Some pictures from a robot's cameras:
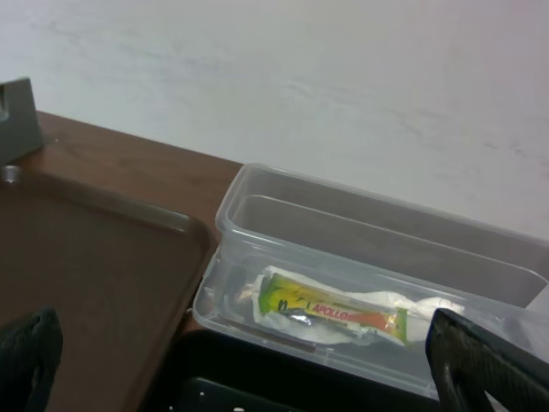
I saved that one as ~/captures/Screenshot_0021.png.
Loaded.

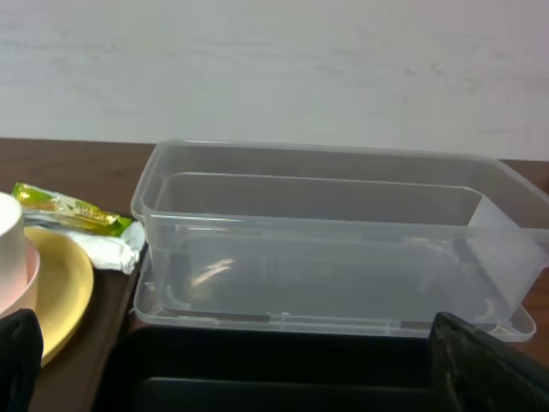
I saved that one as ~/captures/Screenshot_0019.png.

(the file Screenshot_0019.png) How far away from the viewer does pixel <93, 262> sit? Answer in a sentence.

Pixel <93, 262> sits 32.2 cm from the camera.

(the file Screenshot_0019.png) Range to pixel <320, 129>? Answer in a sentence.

The depth of pixel <320, 129> is 61.1 cm.

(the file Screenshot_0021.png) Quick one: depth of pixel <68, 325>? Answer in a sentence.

Relative to the camera, pixel <68, 325> sits at a depth of 27.3 cm.

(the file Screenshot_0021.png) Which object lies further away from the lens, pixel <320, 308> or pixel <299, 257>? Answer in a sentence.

Looking at pixel <320, 308> and pixel <299, 257>, the one further back is pixel <320, 308>.

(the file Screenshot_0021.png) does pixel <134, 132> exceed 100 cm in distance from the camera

no

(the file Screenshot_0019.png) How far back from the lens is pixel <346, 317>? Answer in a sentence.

The estimated depth of pixel <346, 317> from the camera is 31.7 cm.

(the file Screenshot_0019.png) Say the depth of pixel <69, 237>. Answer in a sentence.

The camera sees pixel <69, 237> at a depth of 34.2 cm.

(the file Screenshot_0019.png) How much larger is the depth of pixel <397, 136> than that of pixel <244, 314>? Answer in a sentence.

Pixel <397, 136> is more remote from the camera than pixel <244, 314> by 32.4 cm.

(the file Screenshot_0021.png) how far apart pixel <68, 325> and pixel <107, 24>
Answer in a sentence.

The distance of pixel <68, 325> from pixel <107, 24> is about 47.4 cm.

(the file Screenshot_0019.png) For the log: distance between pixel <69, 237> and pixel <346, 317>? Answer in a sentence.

The distance from pixel <69, 237> to pixel <346, 317> is 25.3 cm.

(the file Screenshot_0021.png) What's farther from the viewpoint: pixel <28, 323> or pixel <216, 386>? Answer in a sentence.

Between pixel <28, 323> and pixel <216, 386>, the more distant from the lens is pixel <216, 386>.

